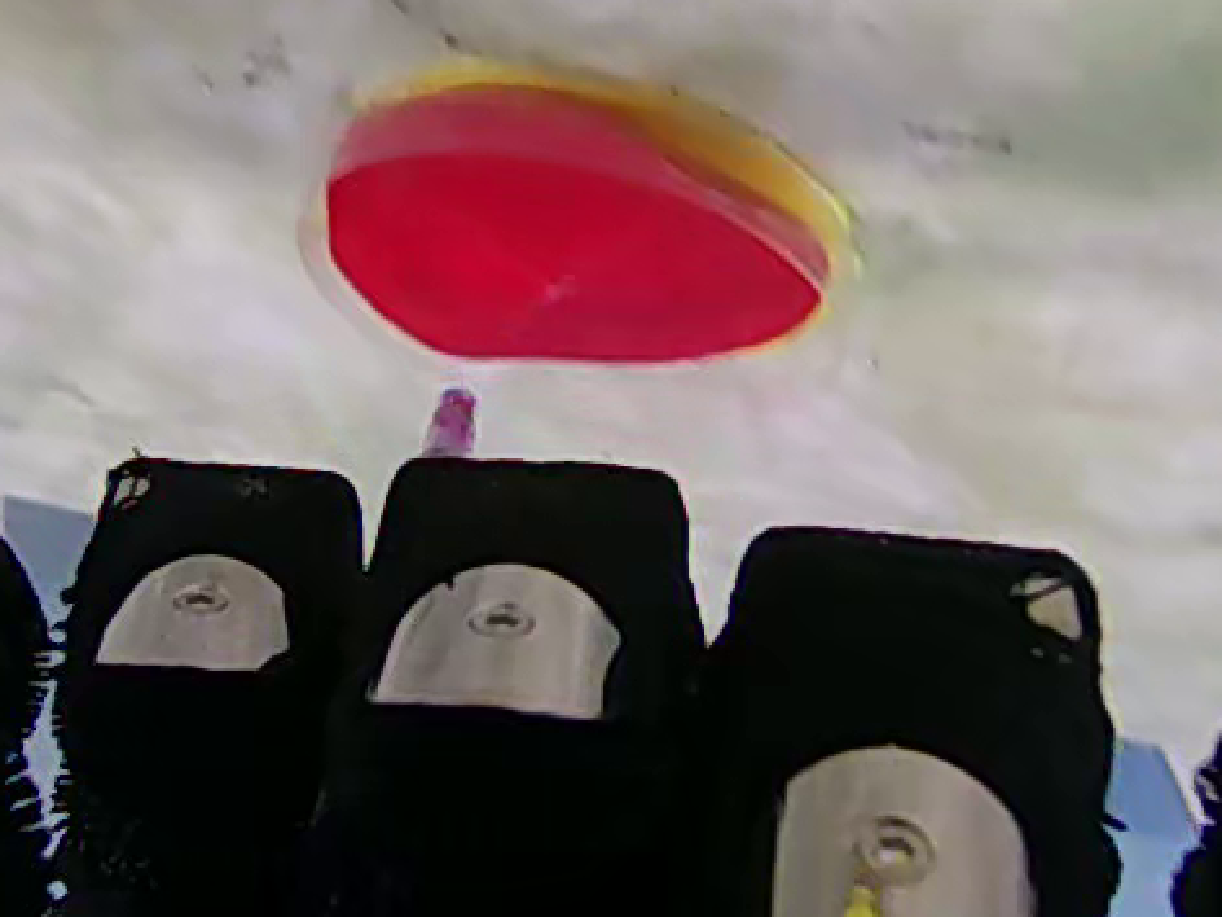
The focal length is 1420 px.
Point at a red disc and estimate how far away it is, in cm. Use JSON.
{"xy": [542, 239], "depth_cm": 20.7}
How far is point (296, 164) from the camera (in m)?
0.229
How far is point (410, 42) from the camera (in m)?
0.192
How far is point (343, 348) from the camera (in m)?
0.292
